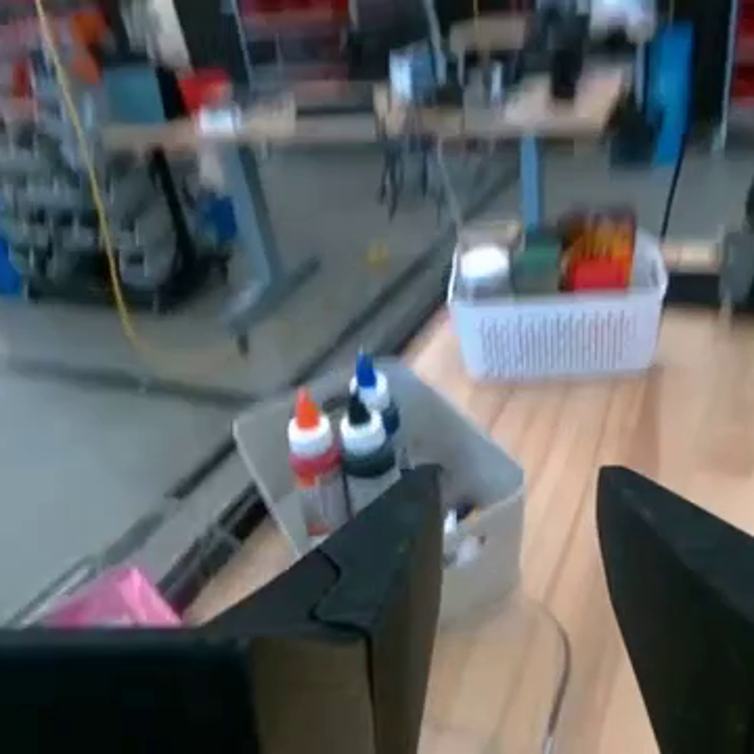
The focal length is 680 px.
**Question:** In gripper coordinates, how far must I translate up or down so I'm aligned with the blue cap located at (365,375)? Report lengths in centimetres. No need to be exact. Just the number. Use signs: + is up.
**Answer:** -10

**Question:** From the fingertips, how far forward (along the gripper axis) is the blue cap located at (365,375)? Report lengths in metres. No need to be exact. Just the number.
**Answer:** 0.34

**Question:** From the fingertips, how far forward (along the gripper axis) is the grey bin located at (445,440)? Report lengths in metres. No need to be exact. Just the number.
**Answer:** 0.36

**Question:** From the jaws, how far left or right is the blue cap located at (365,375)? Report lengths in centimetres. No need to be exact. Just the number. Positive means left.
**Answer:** 8

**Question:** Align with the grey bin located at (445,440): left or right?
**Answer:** left

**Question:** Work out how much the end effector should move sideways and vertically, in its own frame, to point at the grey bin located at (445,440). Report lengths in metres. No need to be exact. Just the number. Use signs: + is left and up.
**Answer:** (0.02, -0.15)

